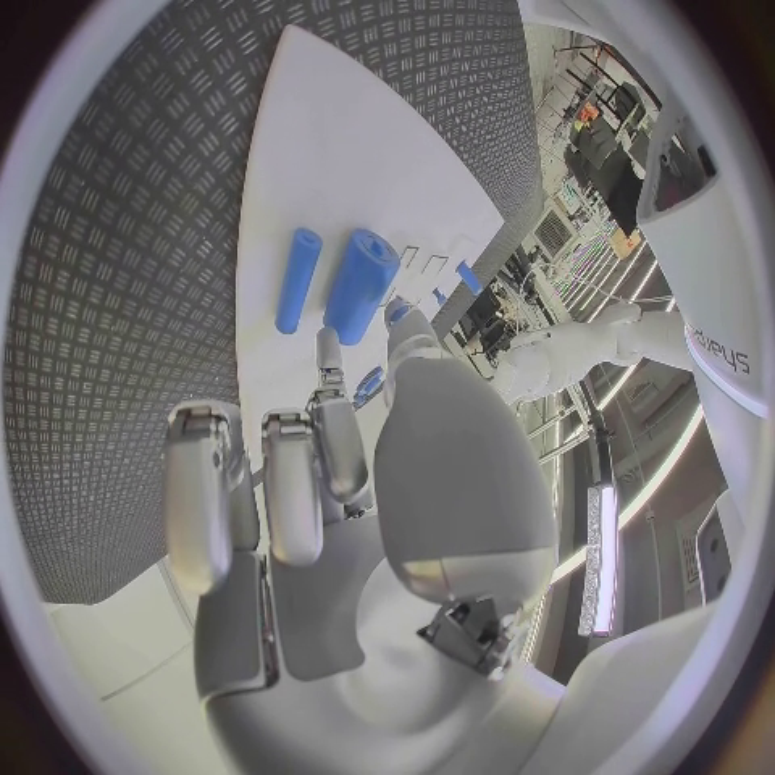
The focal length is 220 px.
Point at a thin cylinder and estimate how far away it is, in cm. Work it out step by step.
Pixel: (297, 280)
Edge pixels: (284, 333), (309, 231)
Size in the image = sqrt((309 - 284)^2 + (333 - 231)^2) = 105 px
Real size ≈ 4.9 cm
Depth = focal length * real size / size in the image = 220 * 4.9 / 105 = 10.3 cm
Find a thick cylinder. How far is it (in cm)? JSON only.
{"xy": [360, 286], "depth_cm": 12.1}
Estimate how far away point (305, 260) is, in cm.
9.4
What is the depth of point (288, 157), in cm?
6.5
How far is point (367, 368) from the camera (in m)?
0.363
